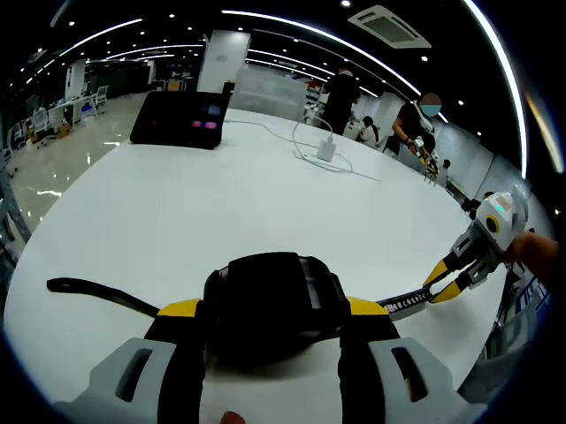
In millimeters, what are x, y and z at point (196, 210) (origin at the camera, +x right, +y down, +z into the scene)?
(-105, -5, 228)

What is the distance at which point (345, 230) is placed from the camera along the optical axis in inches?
10.96

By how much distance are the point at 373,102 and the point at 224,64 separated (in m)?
4.923

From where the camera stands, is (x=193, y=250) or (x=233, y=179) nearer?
(x=193, y=250)

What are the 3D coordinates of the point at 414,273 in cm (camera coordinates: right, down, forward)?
(22.5, 9.7, 23.7)

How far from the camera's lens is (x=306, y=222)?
269 millimetres

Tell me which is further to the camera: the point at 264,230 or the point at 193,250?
the point at 264,230

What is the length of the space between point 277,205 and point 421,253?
0.993ft

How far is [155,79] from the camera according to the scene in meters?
3.257

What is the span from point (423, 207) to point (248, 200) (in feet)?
2.025

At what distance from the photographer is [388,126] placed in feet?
15.587

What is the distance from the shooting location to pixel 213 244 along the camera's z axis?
0.195 metres

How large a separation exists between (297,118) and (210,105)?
0.834m

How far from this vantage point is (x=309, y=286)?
82 millimetres

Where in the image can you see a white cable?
(305,157)

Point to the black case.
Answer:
[275, 286]

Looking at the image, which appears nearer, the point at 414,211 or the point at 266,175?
the point at 266,175

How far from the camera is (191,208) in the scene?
0.750ft

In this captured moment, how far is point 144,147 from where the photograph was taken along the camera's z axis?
33.3 centimetres
